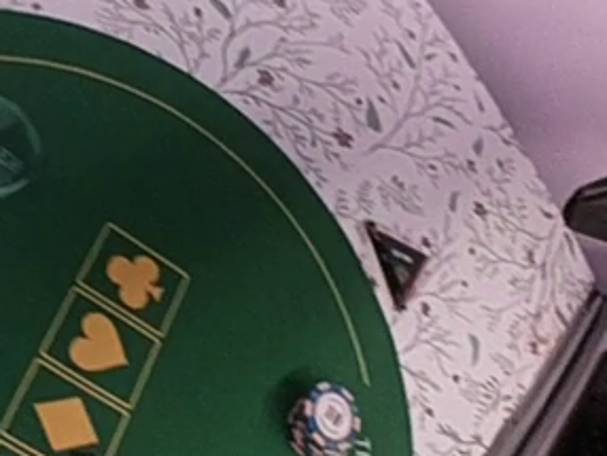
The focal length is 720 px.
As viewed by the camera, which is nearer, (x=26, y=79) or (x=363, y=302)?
(x=26, y=79)

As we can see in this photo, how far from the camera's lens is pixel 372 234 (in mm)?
523

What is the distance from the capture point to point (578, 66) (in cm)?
73.0

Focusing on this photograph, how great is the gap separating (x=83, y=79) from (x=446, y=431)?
13.47 inches

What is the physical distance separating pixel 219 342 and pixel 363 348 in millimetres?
113

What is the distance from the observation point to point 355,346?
1.537 ft

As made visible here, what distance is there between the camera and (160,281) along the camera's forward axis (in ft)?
1.29

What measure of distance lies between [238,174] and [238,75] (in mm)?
85

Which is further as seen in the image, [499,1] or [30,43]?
[499,1]

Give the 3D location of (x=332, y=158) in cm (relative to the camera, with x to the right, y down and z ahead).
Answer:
(2.1, -5.1, 53.2)

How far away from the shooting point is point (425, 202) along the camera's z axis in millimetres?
584

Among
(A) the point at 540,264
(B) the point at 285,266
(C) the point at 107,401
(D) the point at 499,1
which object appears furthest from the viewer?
(D) the point at 499,1

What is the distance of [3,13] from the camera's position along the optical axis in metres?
0.39

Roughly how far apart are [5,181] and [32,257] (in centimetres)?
4.3

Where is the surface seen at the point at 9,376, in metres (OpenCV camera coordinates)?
(-0.138, 0.070, 0.316)

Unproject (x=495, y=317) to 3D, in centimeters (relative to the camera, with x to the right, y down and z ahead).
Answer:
(16.2, 7.2, 59.0)

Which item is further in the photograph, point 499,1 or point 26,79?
point 499,1

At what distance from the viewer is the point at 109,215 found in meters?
0.39

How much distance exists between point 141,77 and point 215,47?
0.252 ft

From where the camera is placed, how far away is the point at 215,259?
423mm

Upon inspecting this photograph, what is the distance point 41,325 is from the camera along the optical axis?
0.34 meters

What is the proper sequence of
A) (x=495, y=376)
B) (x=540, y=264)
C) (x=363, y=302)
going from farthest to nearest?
(x=540, y=264) > (x=495, y=376) > (x=363, y=302)

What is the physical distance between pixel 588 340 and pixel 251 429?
43.0 centimetres
